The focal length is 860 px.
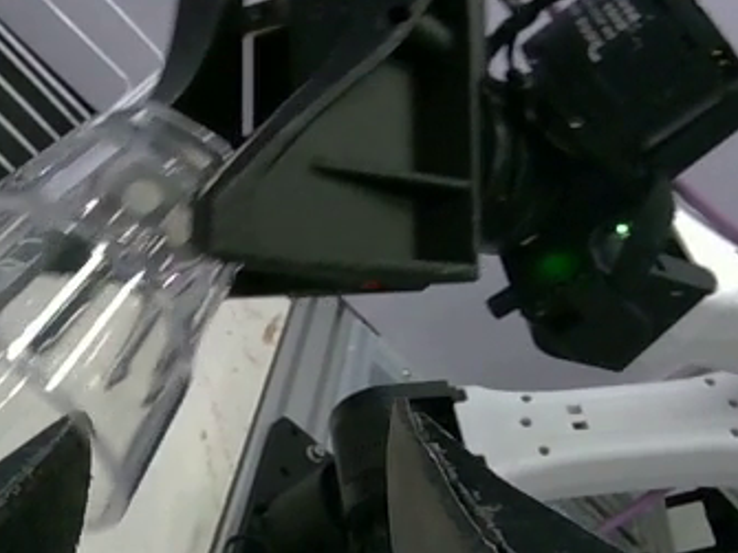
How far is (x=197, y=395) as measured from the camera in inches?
22.81

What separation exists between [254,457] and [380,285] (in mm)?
386

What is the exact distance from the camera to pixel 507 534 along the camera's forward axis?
9.1cm

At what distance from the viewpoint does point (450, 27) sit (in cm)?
23.5

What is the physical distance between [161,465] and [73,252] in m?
0.396

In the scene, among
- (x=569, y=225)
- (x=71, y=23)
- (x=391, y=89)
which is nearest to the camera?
(x=391, y=89)

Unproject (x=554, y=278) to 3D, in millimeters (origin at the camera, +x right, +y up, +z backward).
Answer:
(70, -1, -337)

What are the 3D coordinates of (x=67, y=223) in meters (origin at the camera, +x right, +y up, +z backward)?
(-0.054, 0.009, -0.149)

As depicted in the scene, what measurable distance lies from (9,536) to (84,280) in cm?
5.2

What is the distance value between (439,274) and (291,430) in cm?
41.3

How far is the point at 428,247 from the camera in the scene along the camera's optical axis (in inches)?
9.08

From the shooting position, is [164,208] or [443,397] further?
[443,397]

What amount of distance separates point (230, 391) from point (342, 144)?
426 millimetres

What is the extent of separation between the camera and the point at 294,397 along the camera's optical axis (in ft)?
2.158

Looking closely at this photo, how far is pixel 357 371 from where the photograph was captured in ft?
2.478

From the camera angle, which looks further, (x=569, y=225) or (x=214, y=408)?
(x=214, y=408)

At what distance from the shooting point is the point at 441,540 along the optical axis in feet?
0.350

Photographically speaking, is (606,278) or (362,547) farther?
(362,547)

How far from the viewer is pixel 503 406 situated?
1.577ft

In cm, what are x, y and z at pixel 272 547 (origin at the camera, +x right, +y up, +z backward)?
(-5.9, -16.4, -50.7)

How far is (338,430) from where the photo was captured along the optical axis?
0.481 m

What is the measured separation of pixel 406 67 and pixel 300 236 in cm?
6.1

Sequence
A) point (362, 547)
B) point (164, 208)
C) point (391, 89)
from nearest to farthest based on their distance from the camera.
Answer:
point (164, 208) → point (391, 89) → point (362, 547)
